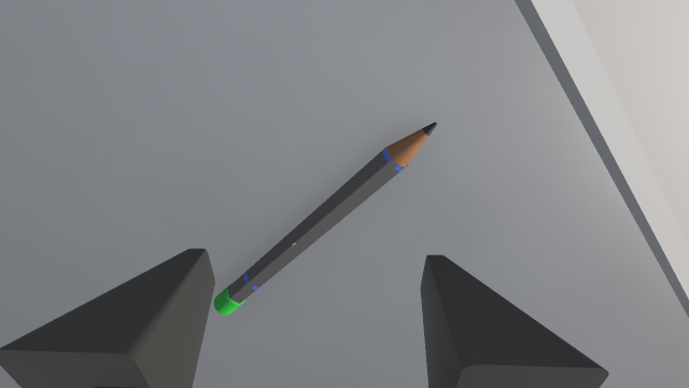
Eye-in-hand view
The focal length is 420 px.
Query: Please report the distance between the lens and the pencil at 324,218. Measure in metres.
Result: Approx. 0.144 metres.
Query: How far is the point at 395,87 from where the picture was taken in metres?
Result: Approx. 0.122 metres.
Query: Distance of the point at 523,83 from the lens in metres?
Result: Approx. 0.119 metres.
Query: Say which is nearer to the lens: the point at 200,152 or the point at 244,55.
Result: The point at 244,55.
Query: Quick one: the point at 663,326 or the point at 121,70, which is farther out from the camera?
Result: The point at 663,326.
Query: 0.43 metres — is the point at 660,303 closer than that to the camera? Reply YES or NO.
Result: YES.
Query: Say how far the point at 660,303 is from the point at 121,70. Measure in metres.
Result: Approx. 0.219 metres.
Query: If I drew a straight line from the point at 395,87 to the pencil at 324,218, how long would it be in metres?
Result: Approx. 0.050 metres.
